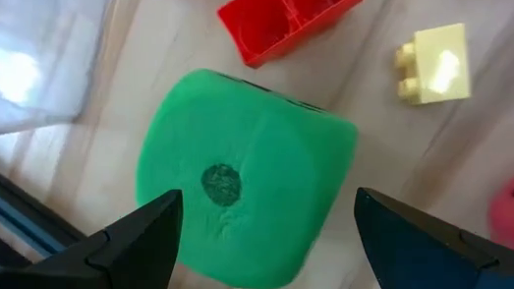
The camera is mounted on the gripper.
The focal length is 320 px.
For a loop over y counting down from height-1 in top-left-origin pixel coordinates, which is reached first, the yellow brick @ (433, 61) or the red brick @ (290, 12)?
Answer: the yellow brick
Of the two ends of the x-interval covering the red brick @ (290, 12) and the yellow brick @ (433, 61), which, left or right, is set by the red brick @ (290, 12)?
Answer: left
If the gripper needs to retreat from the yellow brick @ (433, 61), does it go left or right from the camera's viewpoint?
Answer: left
